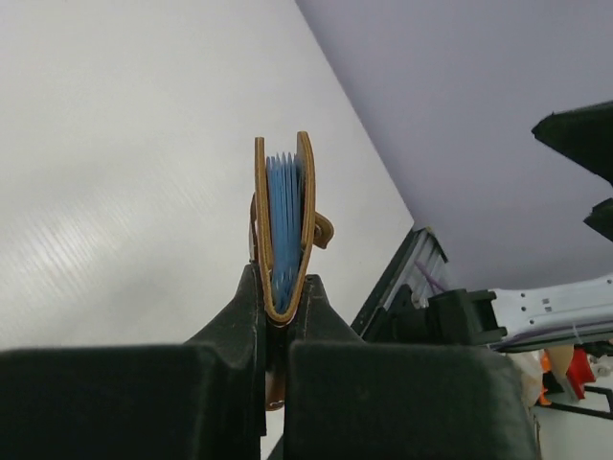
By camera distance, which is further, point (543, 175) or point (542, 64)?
point (543, 175)

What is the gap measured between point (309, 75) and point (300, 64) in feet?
0.080

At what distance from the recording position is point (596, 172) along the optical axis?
0.237 m

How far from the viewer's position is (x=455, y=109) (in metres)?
0.678

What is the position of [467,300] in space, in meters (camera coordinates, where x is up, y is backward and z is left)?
(-0.084, -0.479, -0.204)

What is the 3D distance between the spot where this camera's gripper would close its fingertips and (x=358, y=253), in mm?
442

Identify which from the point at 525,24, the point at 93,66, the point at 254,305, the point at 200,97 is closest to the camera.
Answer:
the point at 254,305

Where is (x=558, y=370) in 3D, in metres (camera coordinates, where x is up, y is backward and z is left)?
(-0.352, -0.960, -0.648)

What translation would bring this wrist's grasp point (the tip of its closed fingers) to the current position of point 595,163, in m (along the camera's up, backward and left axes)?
(0.063, -0.082, -0.185)

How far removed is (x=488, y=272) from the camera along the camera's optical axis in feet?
2.586

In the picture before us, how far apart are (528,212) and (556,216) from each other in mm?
45

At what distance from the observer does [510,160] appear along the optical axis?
2.211ft

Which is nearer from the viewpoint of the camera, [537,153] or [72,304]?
[72,304]

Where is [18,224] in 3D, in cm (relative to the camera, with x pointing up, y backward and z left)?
(0.7, -26.4, 20.6)

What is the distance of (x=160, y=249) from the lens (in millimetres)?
338

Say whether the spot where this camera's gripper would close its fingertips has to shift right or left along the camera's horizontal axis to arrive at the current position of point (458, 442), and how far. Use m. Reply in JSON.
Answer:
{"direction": "right", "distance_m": 0.018}

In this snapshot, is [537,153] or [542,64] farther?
[537,153]

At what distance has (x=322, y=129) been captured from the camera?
0.632 meters

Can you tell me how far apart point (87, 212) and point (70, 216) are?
0.014 meters

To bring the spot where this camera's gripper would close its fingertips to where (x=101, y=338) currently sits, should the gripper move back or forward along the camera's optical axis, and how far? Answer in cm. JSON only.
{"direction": "forward", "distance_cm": 12.8}

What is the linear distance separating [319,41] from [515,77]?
0.361m

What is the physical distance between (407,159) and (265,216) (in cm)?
69.0

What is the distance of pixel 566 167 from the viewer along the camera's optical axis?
0.639m

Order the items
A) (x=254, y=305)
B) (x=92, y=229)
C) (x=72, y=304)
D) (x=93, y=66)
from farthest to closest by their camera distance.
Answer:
(x=93, y=66), (x=92, y=229), (x=72, y=304), (x=254, y=305)

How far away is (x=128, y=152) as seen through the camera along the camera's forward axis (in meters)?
0.348

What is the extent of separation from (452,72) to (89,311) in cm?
65.7

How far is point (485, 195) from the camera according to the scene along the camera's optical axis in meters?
0.722
